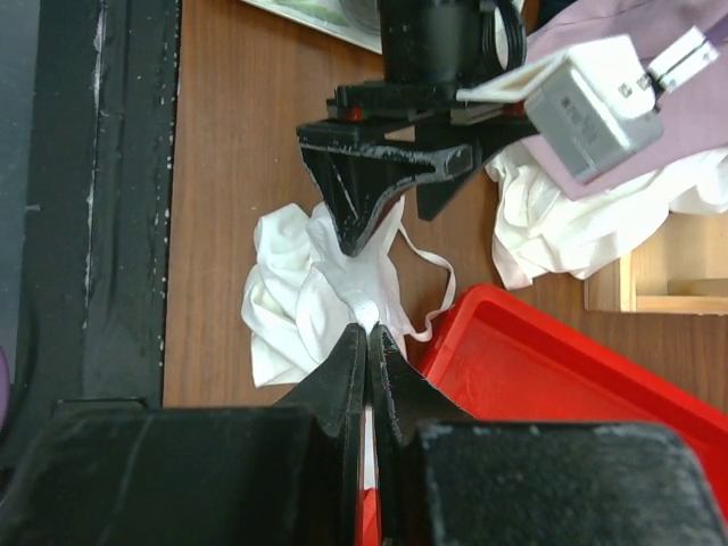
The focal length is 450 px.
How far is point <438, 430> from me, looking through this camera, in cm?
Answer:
about 3.3 cm
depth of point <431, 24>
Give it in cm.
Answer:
about 20.0 cm
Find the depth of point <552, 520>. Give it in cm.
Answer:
about 2.9 cm
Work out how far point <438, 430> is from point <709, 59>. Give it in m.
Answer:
about 0.204 m
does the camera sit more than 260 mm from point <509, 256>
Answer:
yep
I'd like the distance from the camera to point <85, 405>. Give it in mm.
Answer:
about 367 mm
